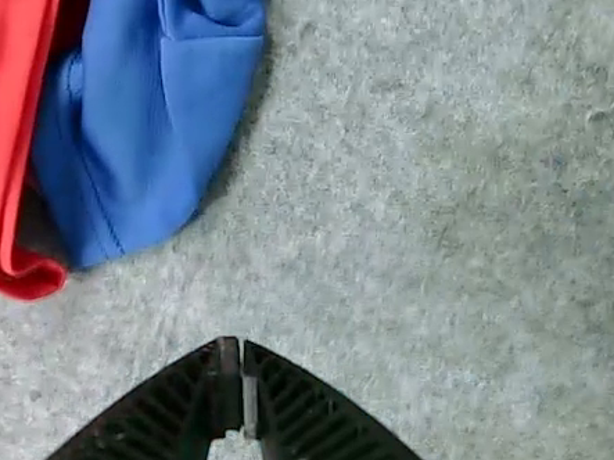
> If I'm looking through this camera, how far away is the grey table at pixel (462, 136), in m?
The camera is 0.229m from the grey table at pixel (462, 136).
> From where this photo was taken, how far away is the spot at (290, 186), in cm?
22.8cm, roughly.
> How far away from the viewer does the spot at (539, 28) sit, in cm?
About 22.7cm from the camera.
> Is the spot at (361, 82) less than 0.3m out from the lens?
yep
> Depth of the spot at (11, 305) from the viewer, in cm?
Close to 22.6cm.
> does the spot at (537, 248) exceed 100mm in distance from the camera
yep
